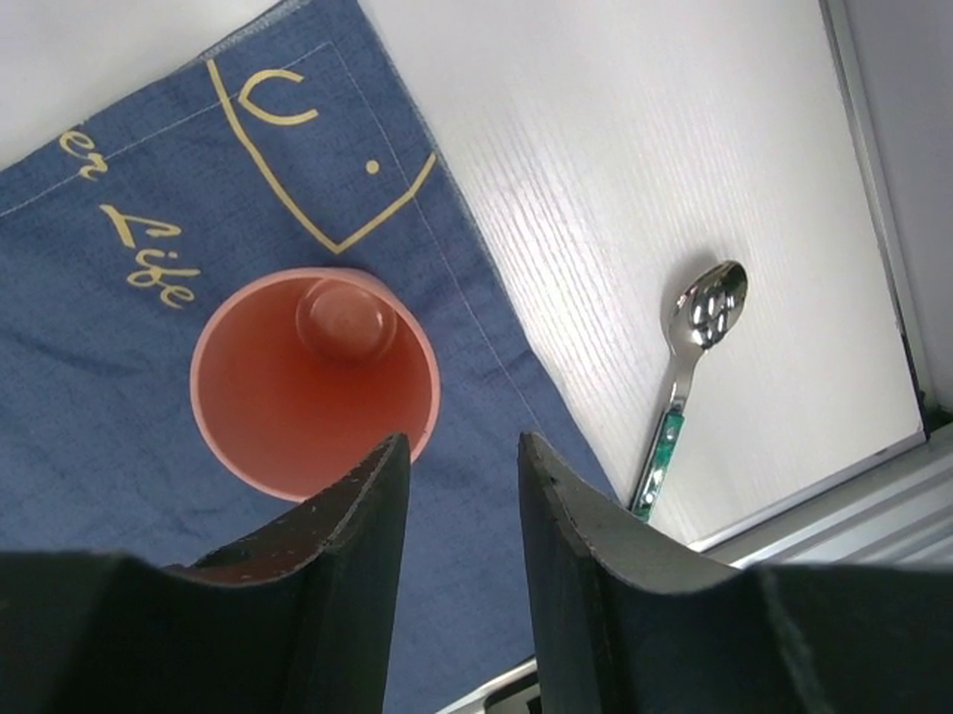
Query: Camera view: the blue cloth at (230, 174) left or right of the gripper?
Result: Left!
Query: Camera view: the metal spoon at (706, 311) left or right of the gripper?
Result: Right!
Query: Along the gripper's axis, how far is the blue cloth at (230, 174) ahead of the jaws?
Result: Something like 18.4 cm.
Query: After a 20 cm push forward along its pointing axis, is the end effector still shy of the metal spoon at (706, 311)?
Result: no
